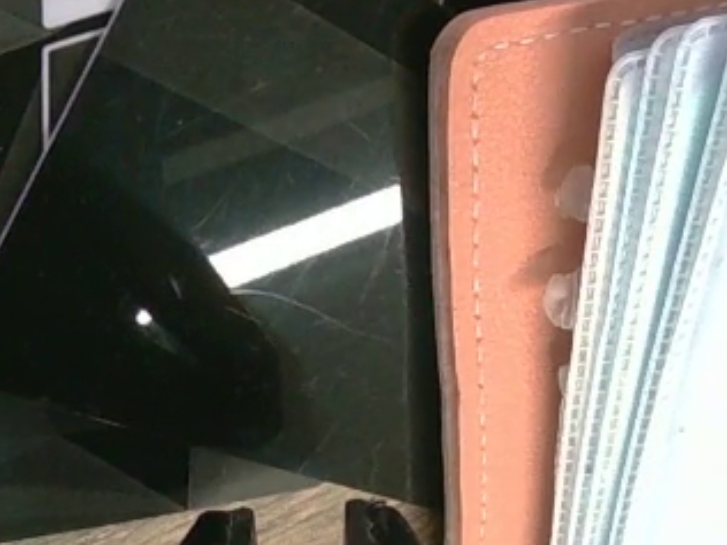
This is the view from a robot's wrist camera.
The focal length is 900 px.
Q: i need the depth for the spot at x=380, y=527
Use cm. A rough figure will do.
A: 9 centimeters
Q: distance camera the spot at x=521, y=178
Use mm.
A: 96 millimeters
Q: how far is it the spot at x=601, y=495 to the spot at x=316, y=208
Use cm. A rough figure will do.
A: 5 centimeters
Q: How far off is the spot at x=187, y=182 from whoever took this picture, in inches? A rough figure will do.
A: 3 inches
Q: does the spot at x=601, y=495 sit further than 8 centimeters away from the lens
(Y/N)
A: Y
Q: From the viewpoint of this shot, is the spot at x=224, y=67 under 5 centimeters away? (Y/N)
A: N
